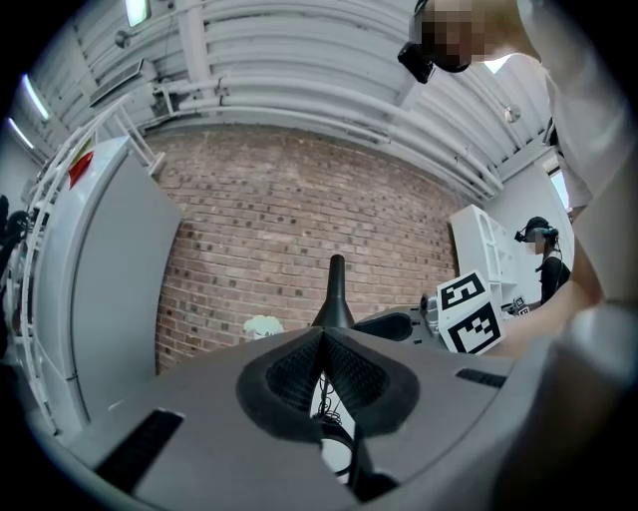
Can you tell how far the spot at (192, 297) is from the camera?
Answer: Its depth is about 65.6 centimeters.
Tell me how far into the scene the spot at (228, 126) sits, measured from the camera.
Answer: 101.1 centimeters from the camera.
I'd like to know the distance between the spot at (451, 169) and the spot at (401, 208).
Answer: That's roughly 102.2 centimeters.
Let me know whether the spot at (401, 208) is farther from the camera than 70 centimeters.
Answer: yep
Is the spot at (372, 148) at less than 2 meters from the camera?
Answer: yep
